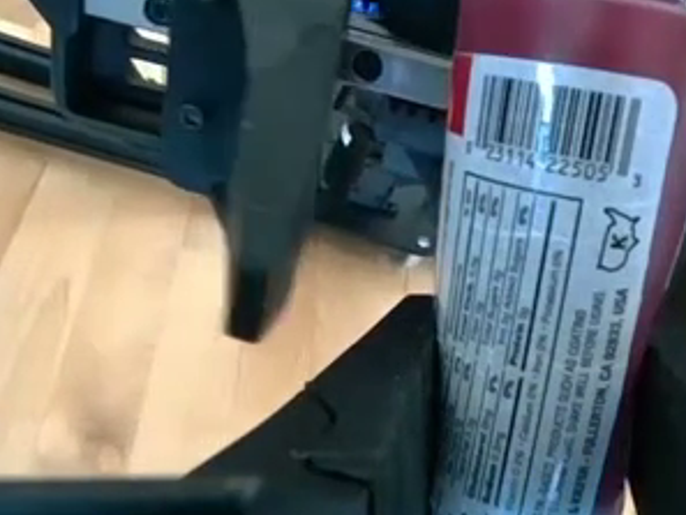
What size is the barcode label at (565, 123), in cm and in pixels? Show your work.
Real span: about 1.7 cm
Edge pixels: (482, 108), (634, 137)
Span in the image = sqrt((634 - 482)^2 + (137 - 108)^2) = 155 px
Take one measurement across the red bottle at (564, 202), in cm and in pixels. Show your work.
Real span: about 2.7 cm
Edge pixels: (446, 187), (685, 219)
Span in the image = sqrt((685 - 446)^2 + (219 - 187)^2) = 241 px
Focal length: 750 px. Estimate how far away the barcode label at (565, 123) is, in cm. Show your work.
Depth = focal length * real span / span in the image = 750 * 1.7 / 155 = 8.2 cm
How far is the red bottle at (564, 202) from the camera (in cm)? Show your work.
Depth = focal length * real span / span in the image = 750 * 2.7 / 241 = 8.4 cm
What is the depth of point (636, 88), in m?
0.078
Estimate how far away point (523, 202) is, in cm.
8.2
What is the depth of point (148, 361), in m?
0.428
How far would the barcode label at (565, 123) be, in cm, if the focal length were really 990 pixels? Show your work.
Depth = focal length * real span / span in the image = 990 * 1.7 / 155 = 10.9 cm
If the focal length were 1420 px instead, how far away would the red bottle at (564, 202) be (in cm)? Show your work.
Depth = focal length * real span / span in the image = 1420 * 2.7 / 241 = 15.9 cm
